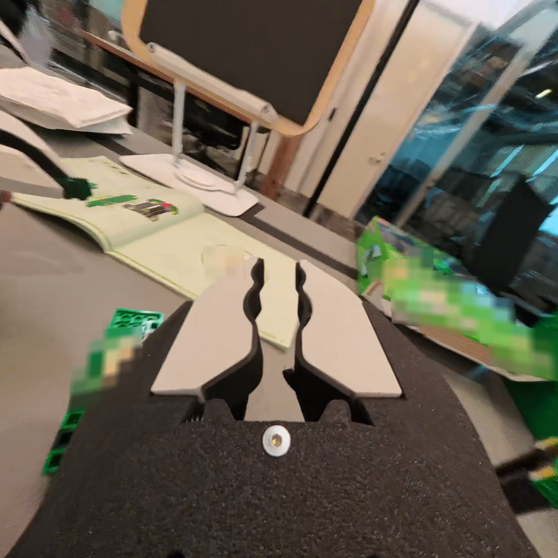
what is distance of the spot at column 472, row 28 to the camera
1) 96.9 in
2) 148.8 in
1
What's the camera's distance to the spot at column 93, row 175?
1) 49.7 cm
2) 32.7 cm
2
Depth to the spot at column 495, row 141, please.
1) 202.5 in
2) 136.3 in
2
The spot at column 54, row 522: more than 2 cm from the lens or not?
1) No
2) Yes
2
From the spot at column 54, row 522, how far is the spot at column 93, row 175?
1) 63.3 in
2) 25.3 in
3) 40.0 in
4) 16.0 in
4
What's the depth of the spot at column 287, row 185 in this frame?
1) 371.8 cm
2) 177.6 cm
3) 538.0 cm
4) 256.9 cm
1
